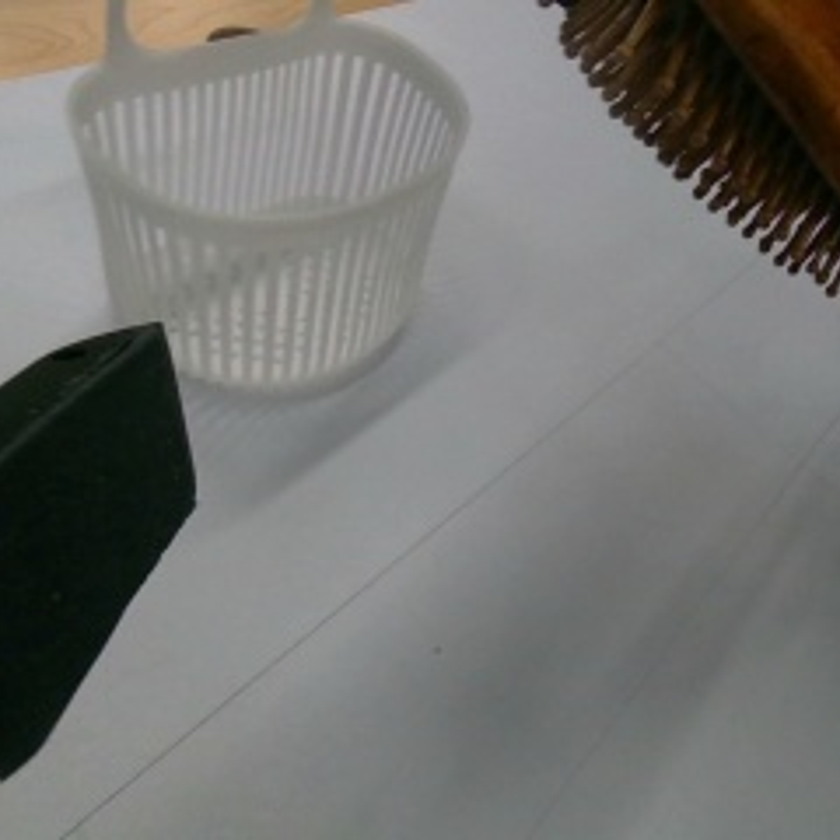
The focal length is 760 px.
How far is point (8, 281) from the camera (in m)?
0.291
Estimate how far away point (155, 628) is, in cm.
23.3
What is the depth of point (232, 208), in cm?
33.3
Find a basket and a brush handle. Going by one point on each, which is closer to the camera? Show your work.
Basket: at (267, 141), depth ≈ 31.7 cm
Brush handle: at (799, 43), depth ≈ 12.8 cm
Comparison: 12.8 < 31.7
Closer to the camera: brush handle
